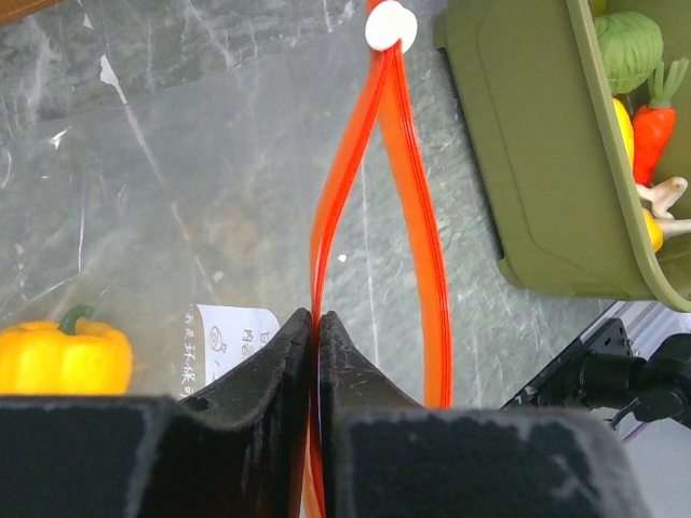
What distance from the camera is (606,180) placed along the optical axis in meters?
0.371

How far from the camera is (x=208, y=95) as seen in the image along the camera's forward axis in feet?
1.187

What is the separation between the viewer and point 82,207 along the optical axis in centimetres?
30.8

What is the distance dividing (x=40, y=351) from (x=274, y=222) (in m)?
0.193

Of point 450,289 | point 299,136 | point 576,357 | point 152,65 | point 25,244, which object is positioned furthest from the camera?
point 576,357

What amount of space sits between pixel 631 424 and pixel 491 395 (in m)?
0.260

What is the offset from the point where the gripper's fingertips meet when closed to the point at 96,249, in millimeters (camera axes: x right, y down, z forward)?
(-159, -25, 162)

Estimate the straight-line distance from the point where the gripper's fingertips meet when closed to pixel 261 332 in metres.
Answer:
0.222

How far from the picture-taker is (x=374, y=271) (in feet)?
1.406

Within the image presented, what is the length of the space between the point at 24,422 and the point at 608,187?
0.416 metres

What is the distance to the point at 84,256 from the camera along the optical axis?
30.7 cm

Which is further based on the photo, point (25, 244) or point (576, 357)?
point (576, 357)

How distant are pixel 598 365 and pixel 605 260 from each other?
20.2 cm

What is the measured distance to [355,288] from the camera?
41.6 centimetres

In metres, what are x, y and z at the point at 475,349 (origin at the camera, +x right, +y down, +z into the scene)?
(0.135, 0.094, 0.488)

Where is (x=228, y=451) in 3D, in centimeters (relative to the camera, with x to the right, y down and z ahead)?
(-1.1, 1.8, 4.3)

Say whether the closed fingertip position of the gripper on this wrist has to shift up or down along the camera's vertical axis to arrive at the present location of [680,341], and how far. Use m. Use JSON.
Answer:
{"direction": "down", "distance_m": 0.066}

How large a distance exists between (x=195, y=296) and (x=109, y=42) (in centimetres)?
19.2

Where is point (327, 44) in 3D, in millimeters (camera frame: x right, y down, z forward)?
(-17, -196, 425)

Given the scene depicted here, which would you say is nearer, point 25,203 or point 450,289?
point 25,203

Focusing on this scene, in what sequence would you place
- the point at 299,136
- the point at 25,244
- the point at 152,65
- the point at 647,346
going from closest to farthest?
1. the point at 25,244
2. the point at 152,65
3. the point at 299,136
4. the point at 647,346

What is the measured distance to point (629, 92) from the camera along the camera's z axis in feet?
1.793

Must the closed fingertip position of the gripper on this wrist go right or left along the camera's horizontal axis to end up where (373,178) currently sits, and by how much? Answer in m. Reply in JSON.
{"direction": "right", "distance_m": 0.035}

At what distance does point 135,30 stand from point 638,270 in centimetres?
43.0

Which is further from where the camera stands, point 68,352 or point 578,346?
point 578,346

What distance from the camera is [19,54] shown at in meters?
0.297

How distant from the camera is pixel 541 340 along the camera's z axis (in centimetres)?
54.5
